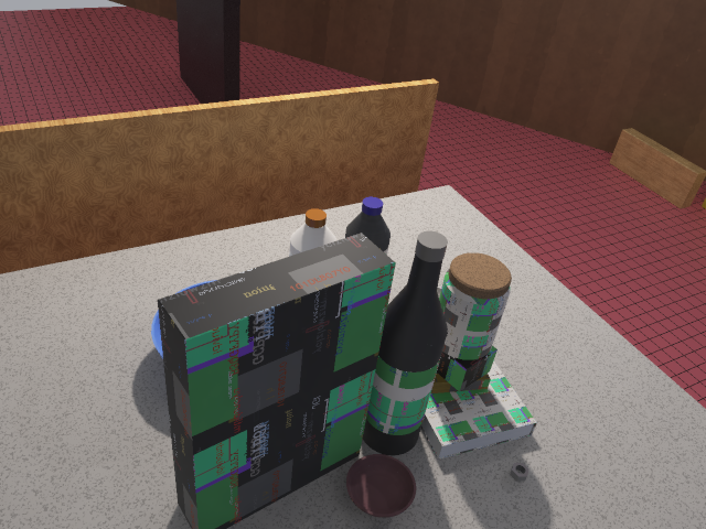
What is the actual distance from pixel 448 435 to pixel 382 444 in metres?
0.083

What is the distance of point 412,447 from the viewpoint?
31.52 inches

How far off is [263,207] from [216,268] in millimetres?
274

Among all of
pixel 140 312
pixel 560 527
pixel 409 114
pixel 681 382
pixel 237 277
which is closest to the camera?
pixel 237 277

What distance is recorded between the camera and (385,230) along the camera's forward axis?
0.943 meters

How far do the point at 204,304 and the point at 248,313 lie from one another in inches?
1.47

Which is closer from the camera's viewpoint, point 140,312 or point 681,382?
point 140,312

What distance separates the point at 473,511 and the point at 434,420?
0.117 metres

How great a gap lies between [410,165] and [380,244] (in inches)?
20.31

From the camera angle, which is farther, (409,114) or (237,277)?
(409,114)

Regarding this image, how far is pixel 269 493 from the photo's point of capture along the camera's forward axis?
70.5cm

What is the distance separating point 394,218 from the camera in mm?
1211

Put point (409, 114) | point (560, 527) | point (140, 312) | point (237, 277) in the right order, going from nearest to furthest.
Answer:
point (237, 277) → point (560, 527) → point (140, 312) → point (409, 114)

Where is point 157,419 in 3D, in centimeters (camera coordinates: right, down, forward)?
(-24.2, 19.2, 79.5)

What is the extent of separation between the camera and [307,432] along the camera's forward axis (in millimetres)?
680

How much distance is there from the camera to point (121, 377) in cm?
84.1

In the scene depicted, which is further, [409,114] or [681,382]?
[681,382]

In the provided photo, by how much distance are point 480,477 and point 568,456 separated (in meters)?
0.127

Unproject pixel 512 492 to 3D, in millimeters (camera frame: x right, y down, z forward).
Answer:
(191, 272, 769)

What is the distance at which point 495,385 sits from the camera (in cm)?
86.6

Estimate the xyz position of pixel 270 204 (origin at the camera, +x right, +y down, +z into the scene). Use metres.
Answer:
(-0.164, -0.120, 1.286)

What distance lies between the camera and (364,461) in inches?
29.96

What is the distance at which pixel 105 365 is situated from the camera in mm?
854
